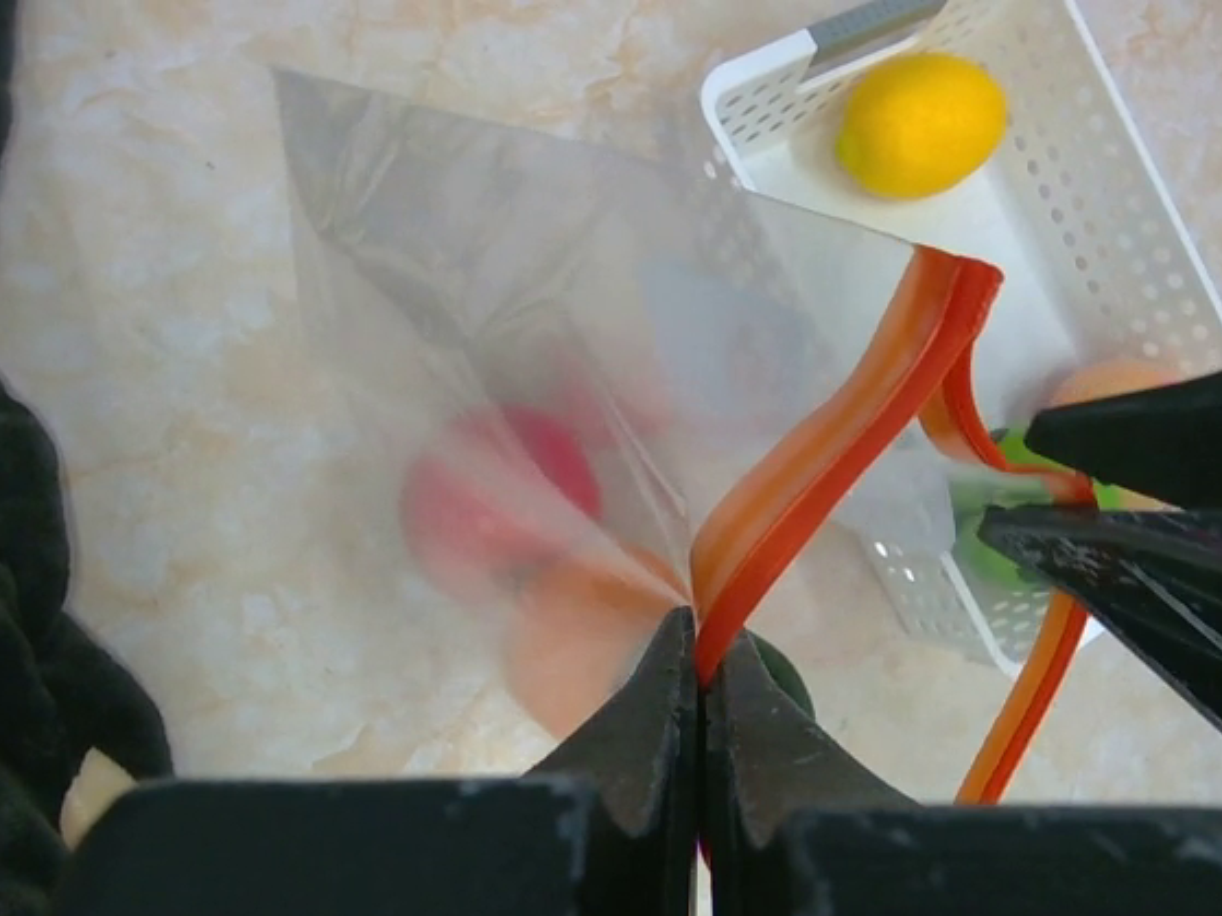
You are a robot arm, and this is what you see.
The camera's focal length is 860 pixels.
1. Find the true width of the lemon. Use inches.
3.3
